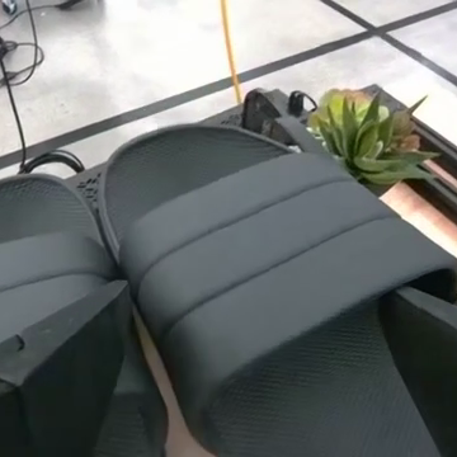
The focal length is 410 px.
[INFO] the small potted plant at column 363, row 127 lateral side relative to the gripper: Right
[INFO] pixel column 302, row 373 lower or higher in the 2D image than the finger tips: Lower
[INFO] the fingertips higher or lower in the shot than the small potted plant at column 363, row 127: Lower
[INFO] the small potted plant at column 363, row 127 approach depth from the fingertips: 24.5 centimeters
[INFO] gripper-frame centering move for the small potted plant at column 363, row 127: 10.4 centimeters to the right and 2.2 centimeters up
